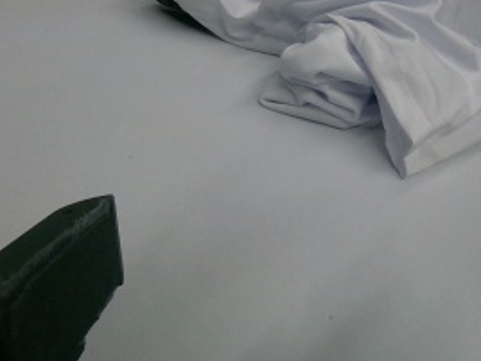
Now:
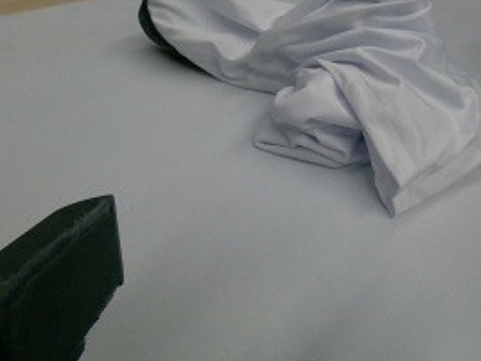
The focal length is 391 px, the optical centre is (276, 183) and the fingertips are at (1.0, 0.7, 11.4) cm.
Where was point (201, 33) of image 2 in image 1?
out of view
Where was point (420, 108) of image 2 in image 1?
[435, 66]
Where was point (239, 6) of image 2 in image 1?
out of view
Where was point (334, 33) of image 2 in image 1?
out of view
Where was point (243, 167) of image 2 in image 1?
[248, 125]
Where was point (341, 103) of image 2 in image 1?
[353, 58]
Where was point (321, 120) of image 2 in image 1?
[331, 74]
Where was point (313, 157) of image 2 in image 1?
[321, 116]
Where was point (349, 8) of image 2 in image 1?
out of view
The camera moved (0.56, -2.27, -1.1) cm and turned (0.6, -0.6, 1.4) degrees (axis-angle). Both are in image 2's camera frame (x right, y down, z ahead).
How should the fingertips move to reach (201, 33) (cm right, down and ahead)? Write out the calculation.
Match in image 1: out of view, so can't triangulate
Depth by eye ≈ 29.9 cm
Right of the camera = (x - centre x) × depth / focal length = (201 - 276) × 29.9 / 391 = -5.7 cm
Down from the camera = (y - centre y) × depth / focal length = (33 - 183) × 29.9 / 391 = -11.5 cm
Offset = (right, down, depth) - fingertips = (-5.7, -11.5, 29.9) - (1.0, 0.7, 11.4) = (-6.7, -12.2, 18.5) cm
Between the fingers? no
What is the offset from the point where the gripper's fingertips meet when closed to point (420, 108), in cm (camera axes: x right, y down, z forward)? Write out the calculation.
Match in image 1: (435, 66)
Lens distortion: small
Corrected for the turn = (435, 66) rotated by (-0.6, 0.6, -1.4) degrees = (436, 66)
Parallax in y = 66 - 108 = -42 px
Pixels from centre = 66 - 183 = -117 px
Depth = (focal length × move down - pixels from centre × move ahead) / parallax = (391 × (-2.27) - (-117) × (-1.1)) / (-42) = (-887.57 - 128.7) / (-42) = -1016.27 / (-42) = 24.2 cm
Right of the camera = (x - centre x) × depth / focal length = (420 - 276) × 24.2 / 391 = 8.9 cm
Down from the camera = (y - centre y) × depth / focal length = (108 - 183) × 24.2 / 391 = -4.6 cm
Offset = (right, down, depth) - fingertips = (8.9, -4.6, 24.2) - (1.0, 0.7, 11.4) = (7.9, -5.3, 12.8) cm
Between the fingers? no
